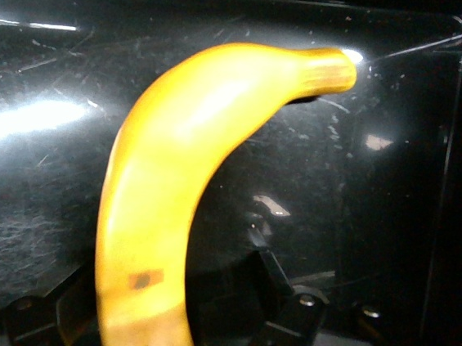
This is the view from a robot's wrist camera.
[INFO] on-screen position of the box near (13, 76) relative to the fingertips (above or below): Above.
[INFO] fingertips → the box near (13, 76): 12.2 centimeters.
